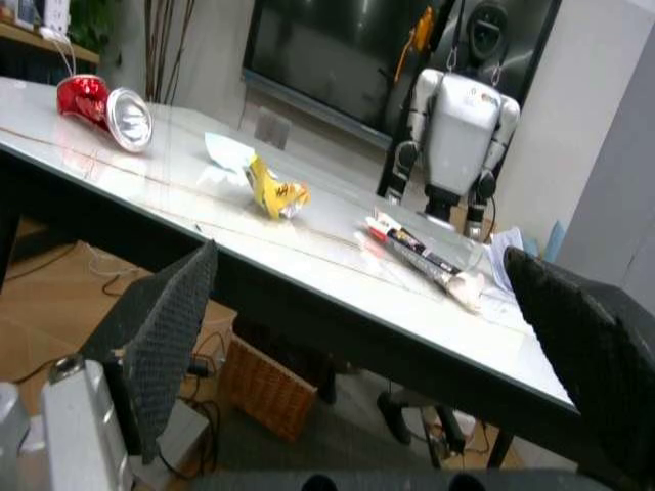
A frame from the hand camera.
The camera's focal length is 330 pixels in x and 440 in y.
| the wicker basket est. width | 17.7 cm |
